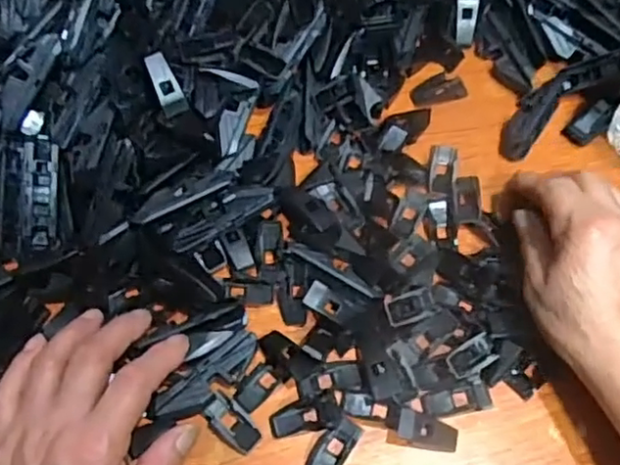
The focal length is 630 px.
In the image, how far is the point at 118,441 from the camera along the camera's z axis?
0.325 meters

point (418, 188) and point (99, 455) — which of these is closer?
point (99, 455)

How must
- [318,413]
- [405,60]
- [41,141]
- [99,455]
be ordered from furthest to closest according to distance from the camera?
[405,60], [41,141], [318,413], [99,455]

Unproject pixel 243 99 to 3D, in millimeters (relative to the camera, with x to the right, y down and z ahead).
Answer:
(-47, -92, 449)

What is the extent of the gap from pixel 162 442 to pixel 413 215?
0.224 m

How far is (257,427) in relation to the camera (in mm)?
371

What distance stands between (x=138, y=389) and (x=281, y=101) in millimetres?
231

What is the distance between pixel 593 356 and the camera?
0.335 m

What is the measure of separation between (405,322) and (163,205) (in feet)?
0.557

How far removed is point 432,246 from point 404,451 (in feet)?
0.455

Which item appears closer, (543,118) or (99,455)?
(99,455)

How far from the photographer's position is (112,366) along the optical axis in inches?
13.81

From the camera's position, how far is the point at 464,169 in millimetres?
456

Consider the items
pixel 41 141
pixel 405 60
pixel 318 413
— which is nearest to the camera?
pixel 318 413

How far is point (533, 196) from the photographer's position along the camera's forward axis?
0.398 m

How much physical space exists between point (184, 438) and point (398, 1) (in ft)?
1.134

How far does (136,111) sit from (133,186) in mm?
57

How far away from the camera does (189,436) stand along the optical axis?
1.181ft

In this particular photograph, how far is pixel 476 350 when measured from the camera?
39.0 cm

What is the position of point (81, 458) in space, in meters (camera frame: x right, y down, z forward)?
(-0.117, 0.116, 0.314)

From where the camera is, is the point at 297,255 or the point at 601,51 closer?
the point at 297,255

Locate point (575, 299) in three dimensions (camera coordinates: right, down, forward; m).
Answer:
(0.145, 0.037, 0.344)

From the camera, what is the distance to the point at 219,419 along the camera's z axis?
37.0cm
